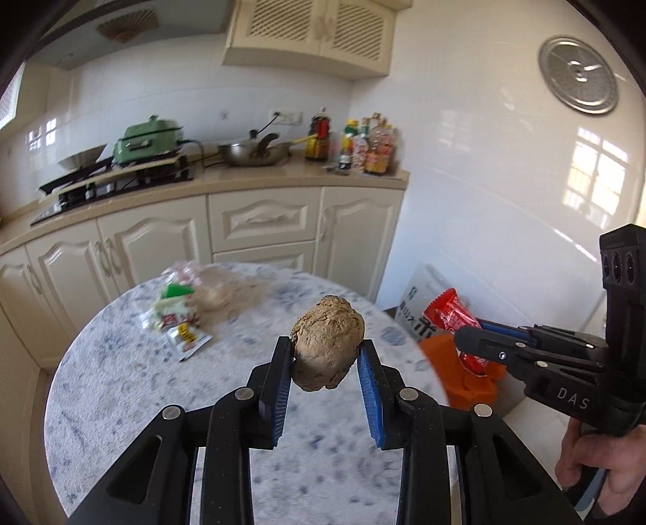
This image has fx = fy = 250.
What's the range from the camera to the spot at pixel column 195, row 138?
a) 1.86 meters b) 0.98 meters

b

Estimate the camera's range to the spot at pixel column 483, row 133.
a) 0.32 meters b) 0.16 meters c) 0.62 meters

c

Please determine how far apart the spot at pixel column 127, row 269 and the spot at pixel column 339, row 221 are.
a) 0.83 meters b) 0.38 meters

a

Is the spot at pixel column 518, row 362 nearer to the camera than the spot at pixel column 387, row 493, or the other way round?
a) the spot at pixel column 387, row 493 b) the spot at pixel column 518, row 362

b

